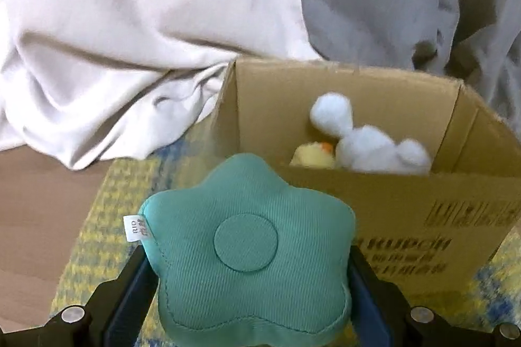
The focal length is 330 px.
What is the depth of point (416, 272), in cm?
22.6
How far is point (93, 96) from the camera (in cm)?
37.8
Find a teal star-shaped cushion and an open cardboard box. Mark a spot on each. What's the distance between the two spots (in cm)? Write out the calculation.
Teal star-shaped cushion: at (251, 258), depth ≈ 9.9 cm
Open cardboard box: at (409, 221), depth ≈ 18.4 cm
Offset in the image plane ≈ 10.0 cm
Depth offset = 18.4 − 9.9 = 8.5 cm
Total distance = √(offset in the image plane² + depth offset²) = √(10.0² + 8.5²) = 13.1 cm
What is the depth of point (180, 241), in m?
0.103
